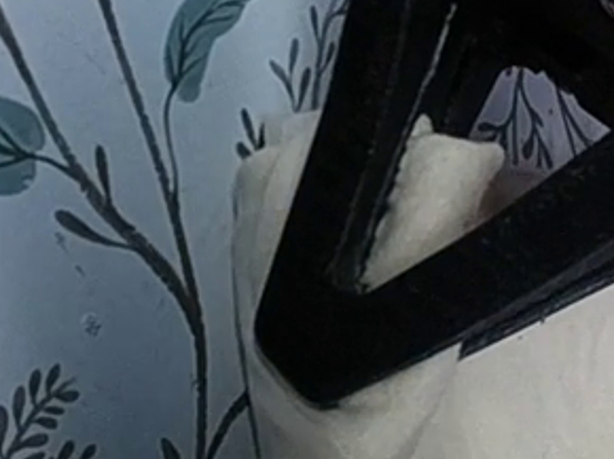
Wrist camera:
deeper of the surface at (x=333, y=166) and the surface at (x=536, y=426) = surface at (x=536, y=426)
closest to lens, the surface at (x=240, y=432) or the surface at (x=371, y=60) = surface at (x=371, y=60)
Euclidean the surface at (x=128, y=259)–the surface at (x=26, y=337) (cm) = 2
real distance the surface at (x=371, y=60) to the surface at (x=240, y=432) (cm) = 6
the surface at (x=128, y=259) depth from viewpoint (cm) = 10
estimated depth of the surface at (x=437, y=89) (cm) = 10
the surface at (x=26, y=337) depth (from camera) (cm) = 9
